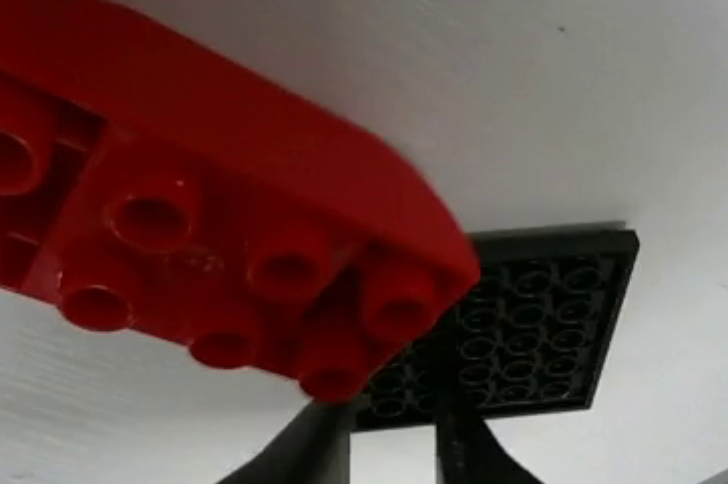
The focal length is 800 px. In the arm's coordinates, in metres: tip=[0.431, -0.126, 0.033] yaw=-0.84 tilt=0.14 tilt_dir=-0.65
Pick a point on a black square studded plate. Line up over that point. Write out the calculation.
Black square studded plate: at (525, 338)
Spot straight below the gripper: (392, 398)
Gap right in the picture ≈ 0.024 m
Gap up in the picture ≈ 0.013 m
Picture right, in the arm's axes = (cos(yaw), sin(yaw)) = (cos(-0.84), sin(-0.84)) = (0.667, -0.745)
Picture up, in the arm's axes = (-sin(yaw), cos(yaw)) = (0.745, 0.667)
Move = gap right * picture right + gap up * picture up = 0.024 * (0.667, -0.745) + 0.013 * (0.745, 0.667) = (0.026, -0.009) m
Goal = tip + move = (0.431, -0.126) + (0.026, -0.009) = (0.457, -0.135) m
Distance to move = sqrt(0.026^2 + (-0.009)^2) = 0.028 m
Lined up before the move (within 0.02 m)? 0.028 >= 0.02, so no
